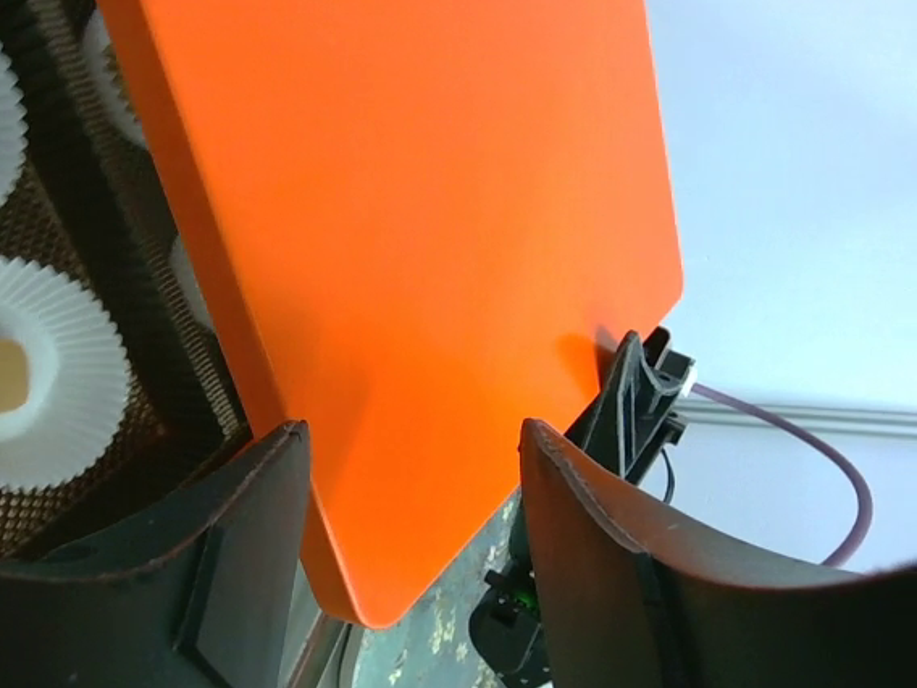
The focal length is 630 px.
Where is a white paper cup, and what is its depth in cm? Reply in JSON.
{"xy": [39, 444], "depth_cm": 21.8}
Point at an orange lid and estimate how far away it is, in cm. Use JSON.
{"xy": [409, 157], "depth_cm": 18.3}
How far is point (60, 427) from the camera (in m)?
0.224
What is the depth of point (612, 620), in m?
0.079
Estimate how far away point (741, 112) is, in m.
0.516
